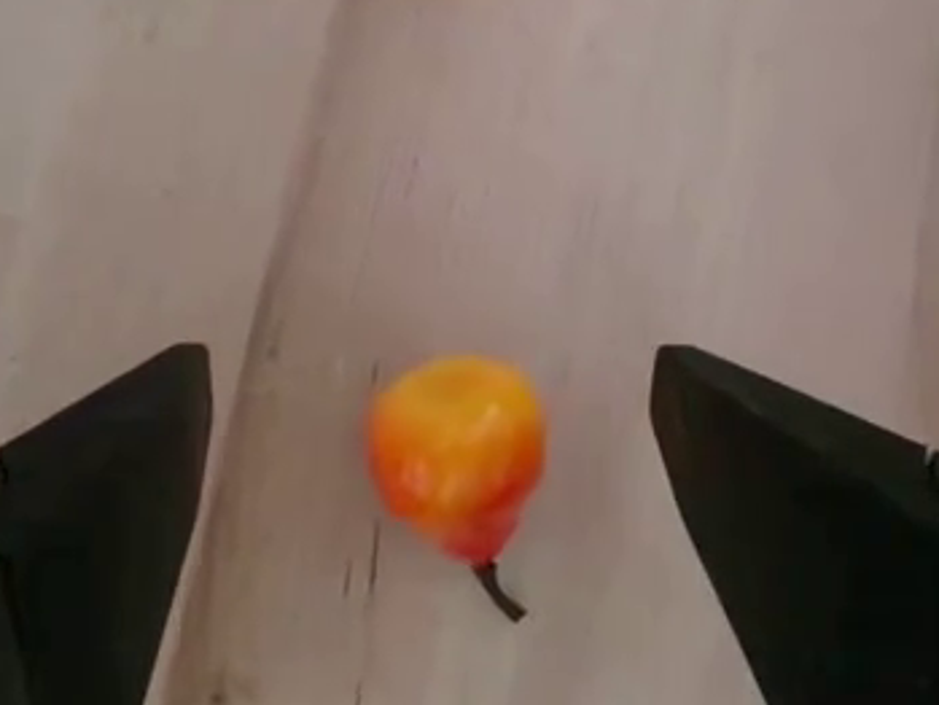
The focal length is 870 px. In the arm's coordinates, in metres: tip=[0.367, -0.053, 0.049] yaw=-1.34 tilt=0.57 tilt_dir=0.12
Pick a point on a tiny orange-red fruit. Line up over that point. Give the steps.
Tiny orange-red fruit: at (458, 453)
Going straight down, the gripper lands at: (410, 399)
Gap right in the image ≈ 0.007 m
Gap up in the image ≈ -0.009 m
Image right, in the arm's axes = (cos(yaw), sin(yaw)) = (cos(-1.34), sin(-1.34)) = (0.229, -0.973)
Image up, in the arm's axes = (-sin(yaw), cos(yaw)) = (0.973, 0.229)
Move = gap right × image right + gap up × image up = 0.007 × (0.229, -0.973) + (-0.009) × (0.973, 0.229) = (-0.007, -0.009) m
Target = tip + move = (0.367, -0.053) + (-0.007, -0.009) = (0.360, -0.062) m
Distance to move = √((-0.007)² + (-0.009)²) = 0.011 m
Lined up before the move (within 0.02 m)? 0.011 < 0.02, so yes
